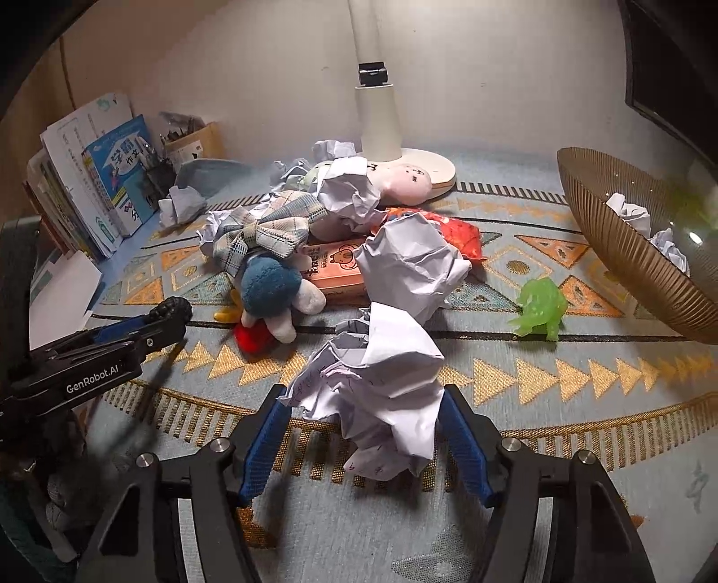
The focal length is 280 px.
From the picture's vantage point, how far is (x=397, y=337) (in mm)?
99

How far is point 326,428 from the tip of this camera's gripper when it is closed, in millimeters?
28

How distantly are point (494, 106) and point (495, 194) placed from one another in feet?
0.541

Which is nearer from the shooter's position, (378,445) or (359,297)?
(378,445)

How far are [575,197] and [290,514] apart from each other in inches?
10.81

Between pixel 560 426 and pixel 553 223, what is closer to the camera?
pixel 560 426

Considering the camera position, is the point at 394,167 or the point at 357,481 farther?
the point at 394,167

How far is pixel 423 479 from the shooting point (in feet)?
0.363

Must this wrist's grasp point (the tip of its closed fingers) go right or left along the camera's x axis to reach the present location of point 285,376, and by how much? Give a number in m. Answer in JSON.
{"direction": "left", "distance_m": 0.046}

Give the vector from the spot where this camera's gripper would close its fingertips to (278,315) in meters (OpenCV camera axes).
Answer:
(-0.048, -0.038, 0.022)

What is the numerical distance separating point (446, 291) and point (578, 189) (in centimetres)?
14.2

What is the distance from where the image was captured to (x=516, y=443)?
0.230 feet

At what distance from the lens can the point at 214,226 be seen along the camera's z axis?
207 millimetres

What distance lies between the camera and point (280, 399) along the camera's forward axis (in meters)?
0.101

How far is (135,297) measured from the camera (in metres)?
0.238

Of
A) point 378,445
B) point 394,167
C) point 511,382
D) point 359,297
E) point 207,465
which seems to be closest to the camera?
point 207,465

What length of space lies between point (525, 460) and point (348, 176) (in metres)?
0.178

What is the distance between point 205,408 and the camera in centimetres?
14.7

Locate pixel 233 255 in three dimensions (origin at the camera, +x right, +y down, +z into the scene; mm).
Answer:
(-75, -36, 146)

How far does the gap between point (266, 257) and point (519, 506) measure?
0.157 meters

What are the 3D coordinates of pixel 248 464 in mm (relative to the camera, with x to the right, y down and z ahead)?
(-33, 43, 68)

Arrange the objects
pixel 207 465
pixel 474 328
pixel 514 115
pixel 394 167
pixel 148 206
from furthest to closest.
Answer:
pixel 148 206 → pixel 514 115 → pixel 394 167 → pixel 474 328 → pixel 207 465

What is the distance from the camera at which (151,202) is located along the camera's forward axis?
40.2cm

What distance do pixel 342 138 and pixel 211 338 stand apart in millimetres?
344

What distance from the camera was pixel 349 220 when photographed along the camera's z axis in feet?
0.611

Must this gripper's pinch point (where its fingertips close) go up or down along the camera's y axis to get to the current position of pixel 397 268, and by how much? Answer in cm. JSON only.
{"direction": "up", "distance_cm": 6.0}

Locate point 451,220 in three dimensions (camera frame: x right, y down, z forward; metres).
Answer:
(0.068, -0.074, 0.193)
